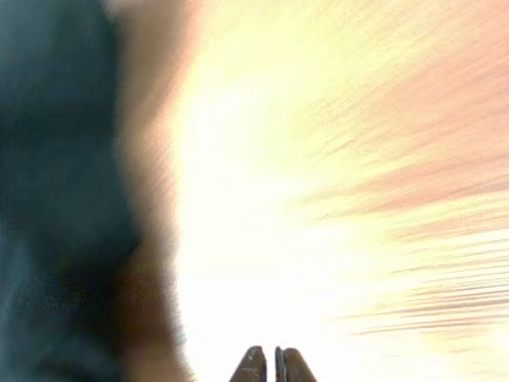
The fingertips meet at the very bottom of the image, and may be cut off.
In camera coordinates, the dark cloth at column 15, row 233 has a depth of 202 mm.
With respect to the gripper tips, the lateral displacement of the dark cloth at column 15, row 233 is 136 mm left.
